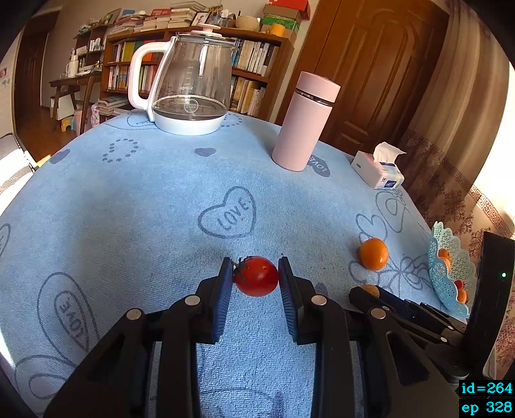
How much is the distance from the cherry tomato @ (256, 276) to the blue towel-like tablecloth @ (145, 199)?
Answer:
14.6 cm
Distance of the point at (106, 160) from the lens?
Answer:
20.1 cm
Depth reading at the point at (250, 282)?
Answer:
11.6 cm
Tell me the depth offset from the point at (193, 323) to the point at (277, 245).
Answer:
13.3 cm
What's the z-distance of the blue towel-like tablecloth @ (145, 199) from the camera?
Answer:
18.7 cm
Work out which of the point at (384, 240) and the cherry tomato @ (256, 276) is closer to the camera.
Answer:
the cherry tomato @ (256, 276)
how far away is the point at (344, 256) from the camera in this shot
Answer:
21.7 cm
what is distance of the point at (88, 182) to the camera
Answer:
16.9 cm
